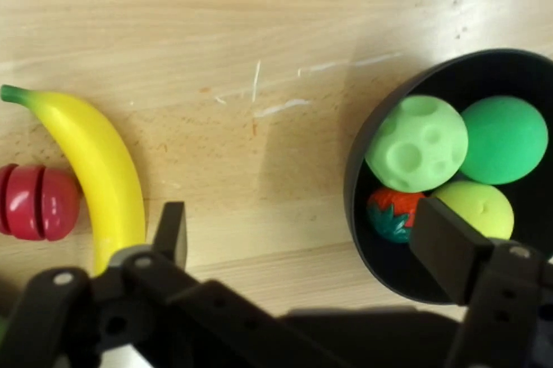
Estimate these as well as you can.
(1) Based on this photo, what's the distance between the yellow banana at [105, 169] and the yellow-green fruit at [478, 208] (m)?
Solution: That's roughly 0.251 metres.
(2) Based on this photo, what's the distance between the strawberry at [393, 213] and the green ball at [503, 141] (m)?
Solution: That's roughly 0.082 metres.
(3) Looking at the cratered pale-green ball at [416, 143], how wide is it (m)?
Solution: I'd estimate 0.057 metres.
(4) From this vantage point, how far off is the yellow banana at [105, 169] (m)?
Solution: The depth is 0.261 metres.
